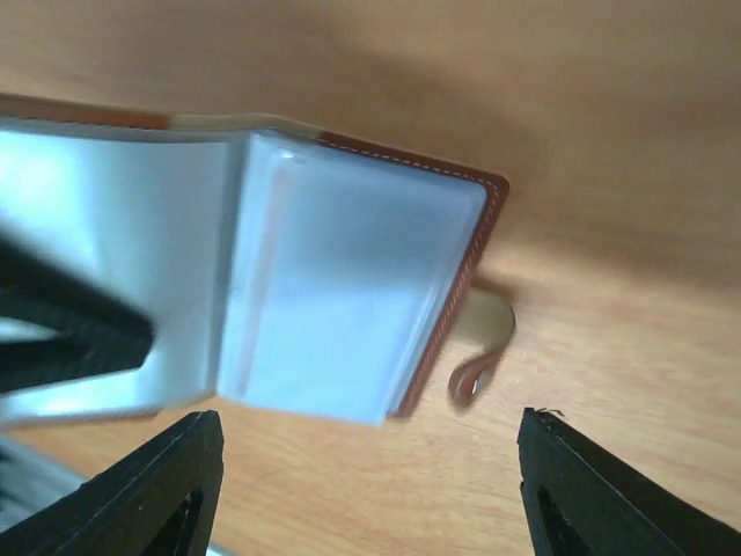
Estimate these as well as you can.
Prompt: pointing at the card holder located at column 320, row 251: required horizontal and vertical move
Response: 1.5 cm to the left and 2.1 cm up.

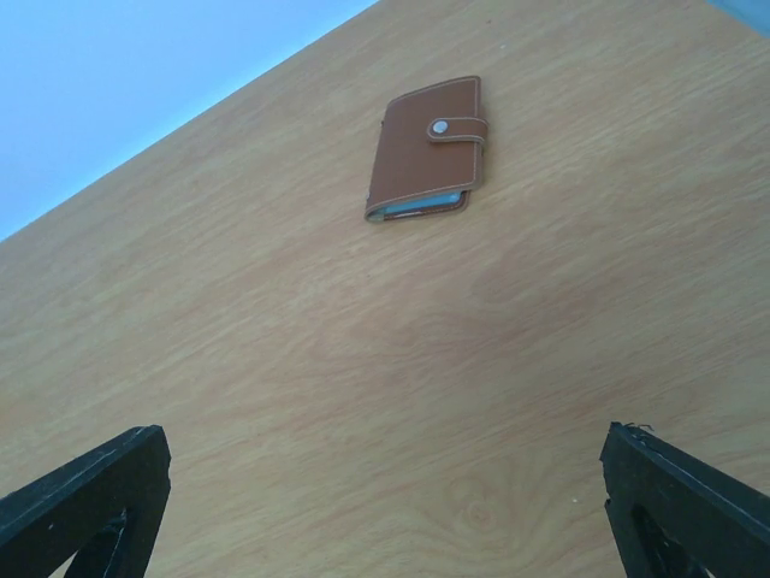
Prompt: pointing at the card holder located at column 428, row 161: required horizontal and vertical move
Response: 2.8 cm to the right and 1.0 cm up.

